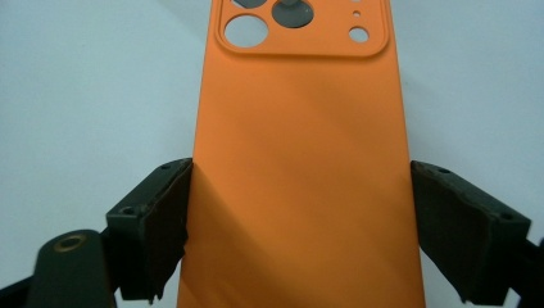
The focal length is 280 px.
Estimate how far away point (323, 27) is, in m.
0.094
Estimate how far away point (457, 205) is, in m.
0.066
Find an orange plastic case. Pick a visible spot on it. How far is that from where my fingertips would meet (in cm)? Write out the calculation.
Where the fingertips would meet: pixel (293, 170), depth ≈ 11.2 cm
Orange plastic case: pixel (303, 240), depth ≈ 7.7 cm
Forward = object depth - fingertip depth = 7.7 - 11.2 = -3.5 cm
Right of the fingertips ≈ 0.0 cm
Down from the fingertips ≈ 1.7 cm
Total distance = √(forward² + right² + down²) = √((-3.5)² + 0.0² + 1.7²) = 3.9 cm
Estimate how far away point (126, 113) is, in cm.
17.7
